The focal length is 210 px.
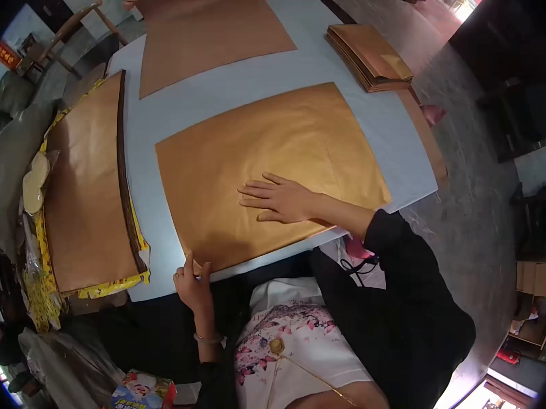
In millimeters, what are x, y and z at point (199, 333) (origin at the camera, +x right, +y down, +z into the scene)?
(-157, 276, 364)

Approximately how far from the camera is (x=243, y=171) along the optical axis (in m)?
0.46

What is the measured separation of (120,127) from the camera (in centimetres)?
46.5

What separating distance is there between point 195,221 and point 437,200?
1.32m

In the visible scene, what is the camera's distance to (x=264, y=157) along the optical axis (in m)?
0.47

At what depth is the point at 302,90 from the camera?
0.47 metres

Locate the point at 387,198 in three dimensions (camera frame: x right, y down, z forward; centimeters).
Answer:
(28.1, -1.5, 45.8)

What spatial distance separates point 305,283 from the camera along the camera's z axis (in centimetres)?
47.1

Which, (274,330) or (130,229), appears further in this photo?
(130,229)

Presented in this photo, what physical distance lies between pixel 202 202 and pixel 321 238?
0.28 m

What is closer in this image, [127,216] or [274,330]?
[274,330]

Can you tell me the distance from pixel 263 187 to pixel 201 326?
0.33 metres

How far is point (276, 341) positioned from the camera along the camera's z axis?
23.3cm

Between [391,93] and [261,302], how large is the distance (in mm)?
679

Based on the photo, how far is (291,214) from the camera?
0.42 m

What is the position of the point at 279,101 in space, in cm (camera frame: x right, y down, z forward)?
(1.6, -24.7, 45.8)

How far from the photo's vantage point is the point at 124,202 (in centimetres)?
43.2

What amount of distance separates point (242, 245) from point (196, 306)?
170mm

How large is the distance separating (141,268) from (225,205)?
0.27 meters

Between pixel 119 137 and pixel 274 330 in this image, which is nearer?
pixel 274 330

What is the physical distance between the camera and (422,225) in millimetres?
949
